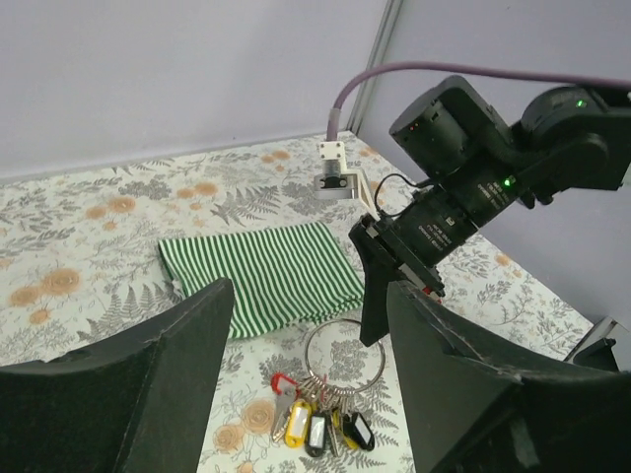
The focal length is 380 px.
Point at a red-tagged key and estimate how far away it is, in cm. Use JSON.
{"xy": [281, 381], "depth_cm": 47.1}
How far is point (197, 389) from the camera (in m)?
0.105
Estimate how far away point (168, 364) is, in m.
0.084
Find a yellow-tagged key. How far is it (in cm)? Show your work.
Location: (301, 409)
Edge pixels: (292, 447), (304, 401)
Apparent size = sqrt((304 - 292)^2 + (447 - 401)^2) = 48 px
Actual size: about 5.0 cm
Depth = focal length * actual size / apparent size = 380 * 5.0 / 48 = 39.6 cm
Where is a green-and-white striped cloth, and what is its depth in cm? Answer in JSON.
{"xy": [292, 275], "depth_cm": 58.8}
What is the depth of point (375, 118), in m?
1.017
